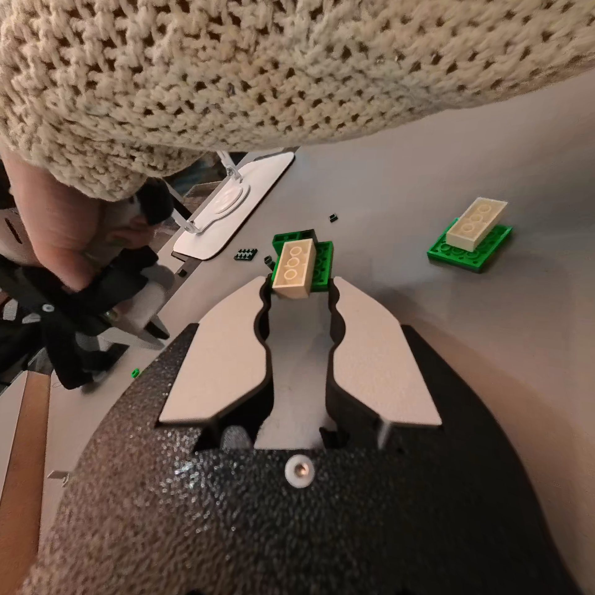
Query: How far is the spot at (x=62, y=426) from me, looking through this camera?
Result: 29.7 centimeters
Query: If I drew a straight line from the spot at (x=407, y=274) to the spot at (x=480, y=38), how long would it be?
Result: 11.7 centimeters
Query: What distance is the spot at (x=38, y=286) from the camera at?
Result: 15.8 centimeters
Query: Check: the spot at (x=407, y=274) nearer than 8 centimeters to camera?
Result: no
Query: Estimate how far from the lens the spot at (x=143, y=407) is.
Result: 6.5 centimeters
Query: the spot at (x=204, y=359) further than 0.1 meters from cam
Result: no
